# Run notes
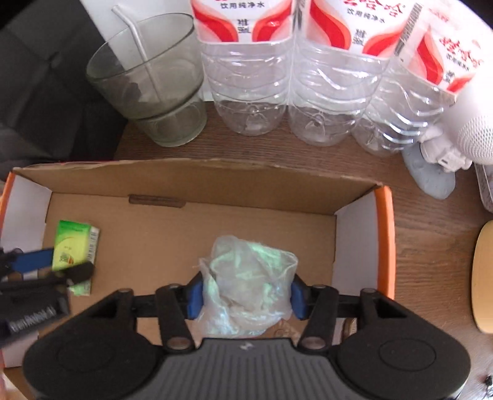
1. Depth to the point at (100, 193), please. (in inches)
roughly 7.4 inches
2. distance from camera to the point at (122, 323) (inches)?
roughly 2.4 inches
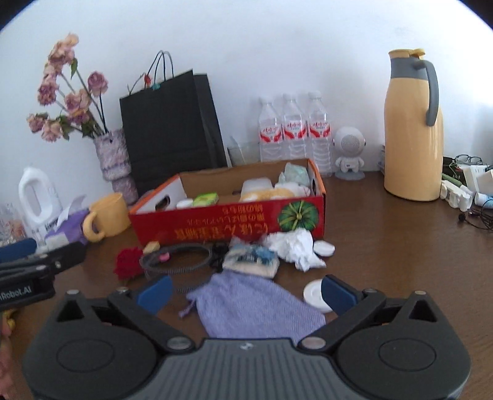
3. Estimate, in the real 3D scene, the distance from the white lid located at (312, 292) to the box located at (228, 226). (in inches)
roughly 6.6 inches
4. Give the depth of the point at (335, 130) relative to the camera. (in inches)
roughly 21.5 inches
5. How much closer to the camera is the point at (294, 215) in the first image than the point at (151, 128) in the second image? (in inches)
14.0 inches
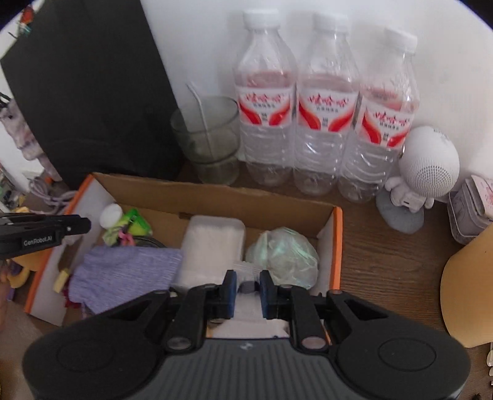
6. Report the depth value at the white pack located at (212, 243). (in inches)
roughly 9.3 inches
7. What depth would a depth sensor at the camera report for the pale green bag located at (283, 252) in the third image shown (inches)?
roughly 8.0 inches
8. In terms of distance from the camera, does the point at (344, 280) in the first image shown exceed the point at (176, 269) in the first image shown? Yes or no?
no
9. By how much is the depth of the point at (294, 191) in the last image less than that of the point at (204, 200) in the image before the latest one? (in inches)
7.5 inches
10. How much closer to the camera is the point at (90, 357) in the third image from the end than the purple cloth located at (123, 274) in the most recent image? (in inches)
7.1 inches
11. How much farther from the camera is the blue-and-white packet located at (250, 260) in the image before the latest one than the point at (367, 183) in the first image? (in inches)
6.6 inches
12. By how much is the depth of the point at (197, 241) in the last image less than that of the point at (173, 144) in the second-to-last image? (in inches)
12.2 inches
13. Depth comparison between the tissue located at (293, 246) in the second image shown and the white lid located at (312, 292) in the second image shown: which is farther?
the tissue
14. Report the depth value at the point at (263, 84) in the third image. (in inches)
roughly 7.6 inches
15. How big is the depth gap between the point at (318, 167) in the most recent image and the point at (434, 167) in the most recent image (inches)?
roughly 3.2 inches
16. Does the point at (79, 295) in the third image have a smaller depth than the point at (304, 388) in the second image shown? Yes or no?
no
